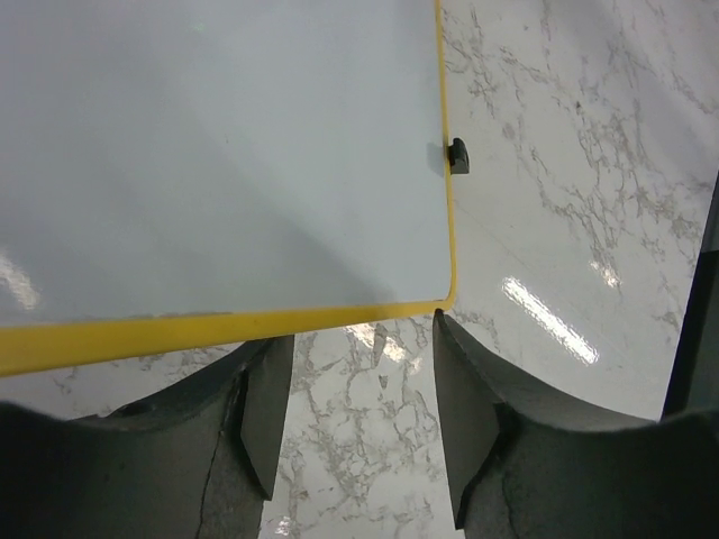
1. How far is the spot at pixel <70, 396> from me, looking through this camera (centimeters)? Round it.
18 cm
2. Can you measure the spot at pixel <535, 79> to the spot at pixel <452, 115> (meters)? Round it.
0.10 m
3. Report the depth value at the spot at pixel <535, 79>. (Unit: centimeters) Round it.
36 cm
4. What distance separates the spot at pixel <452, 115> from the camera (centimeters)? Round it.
31 cm
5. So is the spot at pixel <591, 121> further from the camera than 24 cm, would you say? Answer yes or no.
yes
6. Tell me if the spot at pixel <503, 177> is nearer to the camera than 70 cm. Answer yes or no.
yes
